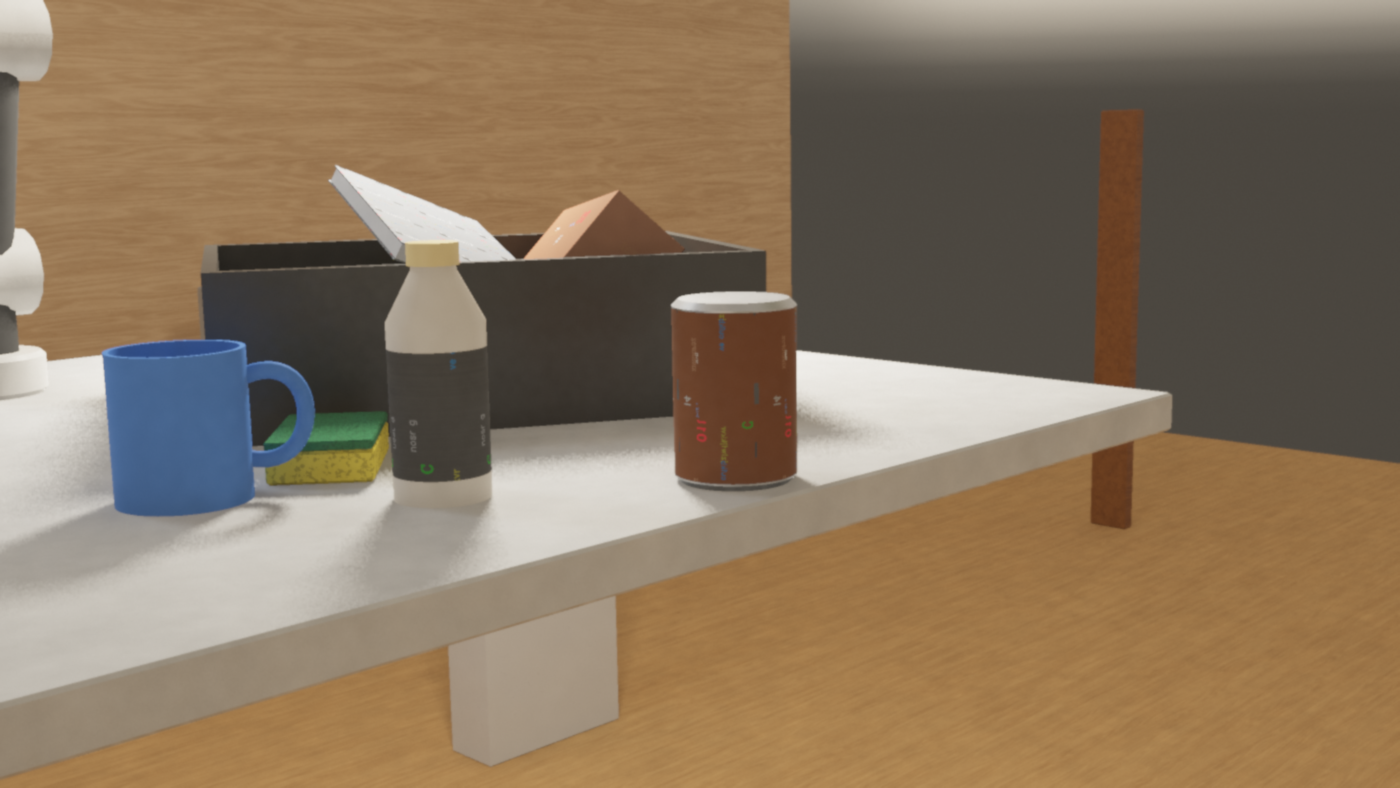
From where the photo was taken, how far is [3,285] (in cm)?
127.0

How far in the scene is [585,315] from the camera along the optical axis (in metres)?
1.112

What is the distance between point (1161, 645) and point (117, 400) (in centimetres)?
286.6

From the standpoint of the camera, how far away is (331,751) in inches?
111.75

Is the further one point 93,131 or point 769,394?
point 93,131

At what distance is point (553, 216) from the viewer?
5296mm

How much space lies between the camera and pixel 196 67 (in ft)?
13.690

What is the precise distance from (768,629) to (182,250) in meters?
1.939

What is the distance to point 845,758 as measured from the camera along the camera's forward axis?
276.8 cm

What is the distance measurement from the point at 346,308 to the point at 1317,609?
10.066 ft

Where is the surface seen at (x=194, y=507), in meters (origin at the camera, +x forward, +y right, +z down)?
(0.866, -0.283, 0.064)

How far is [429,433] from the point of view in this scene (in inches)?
34.05

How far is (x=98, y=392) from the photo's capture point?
1.300 meters

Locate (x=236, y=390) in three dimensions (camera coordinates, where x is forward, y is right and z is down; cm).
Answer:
(87.9, -26.4, -0.2)

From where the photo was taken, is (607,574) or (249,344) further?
(249,344)

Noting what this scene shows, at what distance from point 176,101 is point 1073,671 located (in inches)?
107.46

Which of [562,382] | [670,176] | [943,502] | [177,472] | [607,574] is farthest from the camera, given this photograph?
[670,176]
